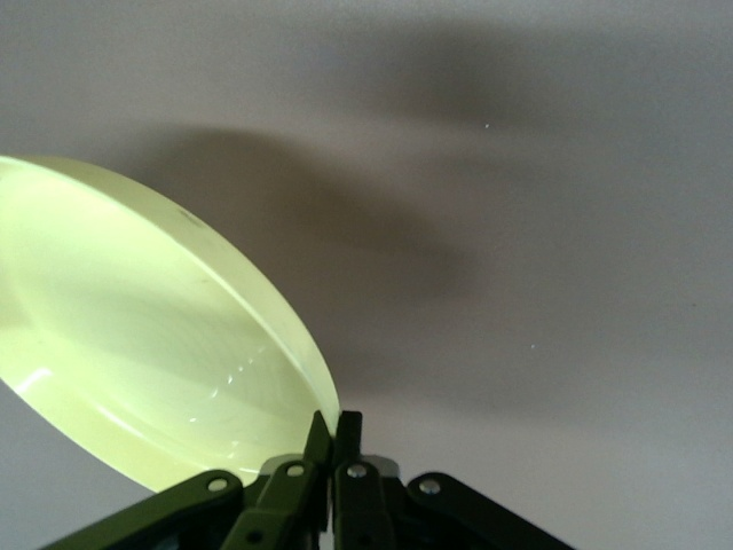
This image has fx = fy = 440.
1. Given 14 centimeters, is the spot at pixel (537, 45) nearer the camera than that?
No
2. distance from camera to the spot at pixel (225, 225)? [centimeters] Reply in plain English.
From the lens, the spot at pixel (225, 225) is about 24.4 centimeters away.
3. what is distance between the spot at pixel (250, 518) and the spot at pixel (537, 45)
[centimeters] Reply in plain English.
The direct distance between the spot at pixel (250, 518) and the spot at pixel (537, 45) works out to 19.9 centimeters.
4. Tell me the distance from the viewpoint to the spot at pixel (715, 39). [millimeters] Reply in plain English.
The spot at pixel (715, 39) lies at roughly 176 millimeters from the camera.
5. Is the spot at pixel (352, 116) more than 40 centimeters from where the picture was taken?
No
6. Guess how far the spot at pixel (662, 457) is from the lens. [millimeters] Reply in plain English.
From the lens, the spot at pixel (662, 457) is about 294 millimeters away.
